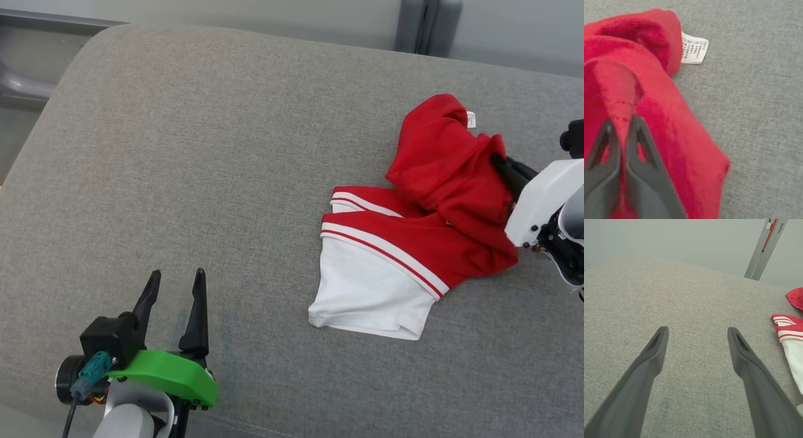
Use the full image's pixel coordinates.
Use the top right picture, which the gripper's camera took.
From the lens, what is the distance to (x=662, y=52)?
195 mm

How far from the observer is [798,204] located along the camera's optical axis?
168mm

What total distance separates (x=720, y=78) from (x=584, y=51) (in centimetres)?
9.7

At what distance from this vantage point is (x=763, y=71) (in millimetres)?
216

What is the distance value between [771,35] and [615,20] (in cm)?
11.9

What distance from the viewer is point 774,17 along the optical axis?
250mm

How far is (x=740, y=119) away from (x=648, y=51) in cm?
7.0

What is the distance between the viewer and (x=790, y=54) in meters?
0.224

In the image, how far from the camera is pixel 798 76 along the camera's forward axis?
0.212m

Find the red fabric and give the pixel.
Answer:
[618, 84]

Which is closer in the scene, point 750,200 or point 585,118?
point 585,118

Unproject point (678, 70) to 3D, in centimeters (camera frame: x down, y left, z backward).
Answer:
(-2.8, 1.1, -21.6)

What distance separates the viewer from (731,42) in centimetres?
23.4

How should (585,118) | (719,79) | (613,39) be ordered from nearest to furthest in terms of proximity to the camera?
(585,118), (613,39), (719,79)

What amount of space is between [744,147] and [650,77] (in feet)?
0.232

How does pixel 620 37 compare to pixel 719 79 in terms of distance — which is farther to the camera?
pixel 719 79

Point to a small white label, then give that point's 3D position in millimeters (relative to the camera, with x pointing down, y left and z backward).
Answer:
[693, 48], at (-46, 0, -230)

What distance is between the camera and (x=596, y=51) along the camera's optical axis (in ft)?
0.523

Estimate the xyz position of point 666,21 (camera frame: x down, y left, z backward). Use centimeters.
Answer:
(-5.8, 1.8, -19.7)
